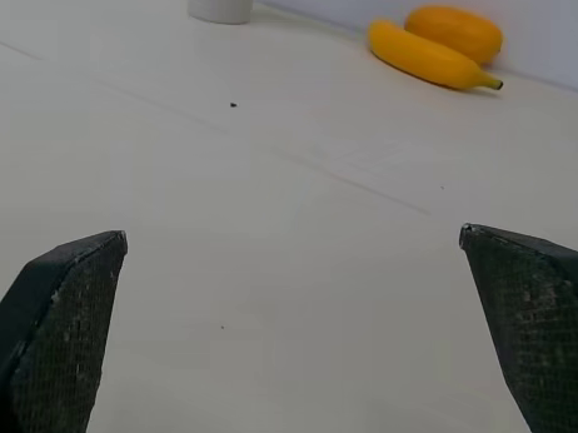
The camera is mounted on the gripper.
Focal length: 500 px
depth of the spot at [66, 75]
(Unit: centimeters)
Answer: 35.5 cm
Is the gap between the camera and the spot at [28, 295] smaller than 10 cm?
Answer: Yes
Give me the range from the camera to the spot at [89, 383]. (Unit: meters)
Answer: 0.078 m
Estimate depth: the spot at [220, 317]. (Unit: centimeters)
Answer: 17.9 cm
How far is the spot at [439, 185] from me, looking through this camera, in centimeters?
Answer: 32.1 cm
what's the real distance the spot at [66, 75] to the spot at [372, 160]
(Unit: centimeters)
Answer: 23.5 cm
